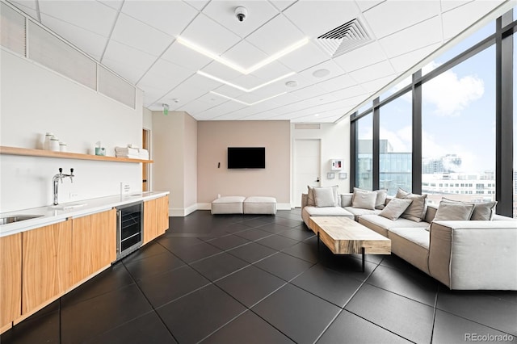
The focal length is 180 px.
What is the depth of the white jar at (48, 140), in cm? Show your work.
Endpoints: (50, 132), (47, 150)
True span ≈ 20.6 cm
Apparent span = sqrt((50 - 47)^2 + (150 - 132)^2) = 18 px
Depth = focal length * true span / apparent span = 180 * 20.6 / 18 = 206.0 cm
